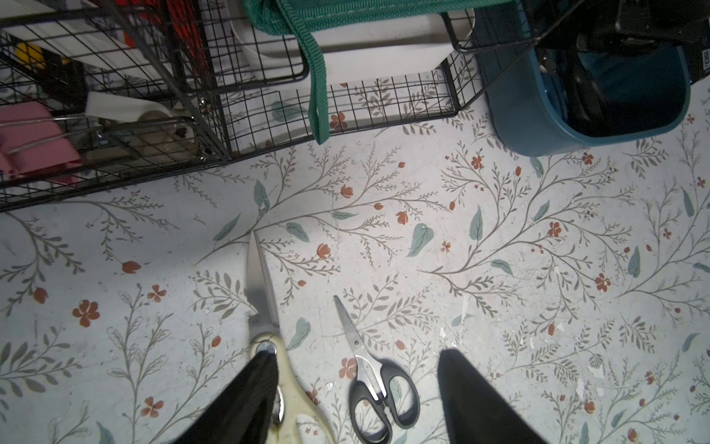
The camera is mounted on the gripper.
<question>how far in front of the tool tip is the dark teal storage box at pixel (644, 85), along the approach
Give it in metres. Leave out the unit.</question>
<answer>0.216</answer>
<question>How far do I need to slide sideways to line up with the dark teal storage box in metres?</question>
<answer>right by 0.290</answer>
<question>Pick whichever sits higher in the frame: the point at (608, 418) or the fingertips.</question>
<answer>the fingertips</answer>
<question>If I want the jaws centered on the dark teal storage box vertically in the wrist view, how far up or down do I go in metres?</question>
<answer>up by 0.090</answer>
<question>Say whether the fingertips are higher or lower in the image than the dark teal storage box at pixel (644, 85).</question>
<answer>lower</answer>
